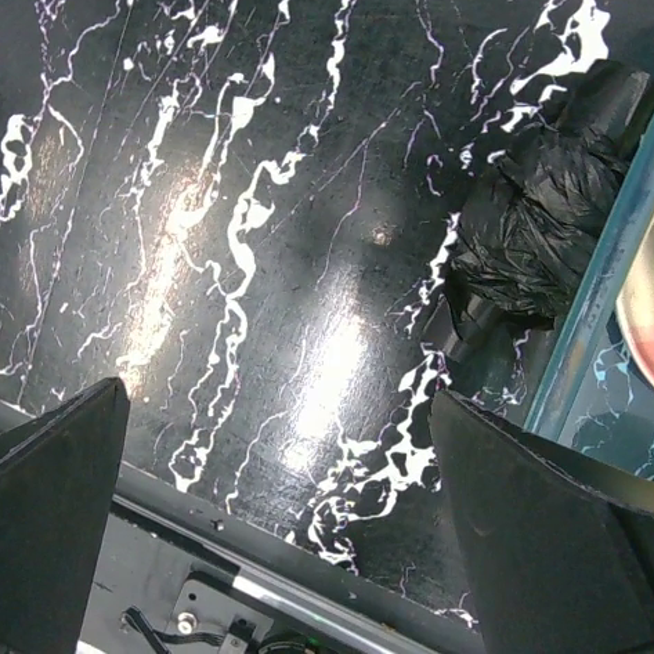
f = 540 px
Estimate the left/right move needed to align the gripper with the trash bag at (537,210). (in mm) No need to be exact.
right by 121 mm
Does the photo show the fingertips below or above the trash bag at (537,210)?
below
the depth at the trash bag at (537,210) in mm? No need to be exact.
248 mm
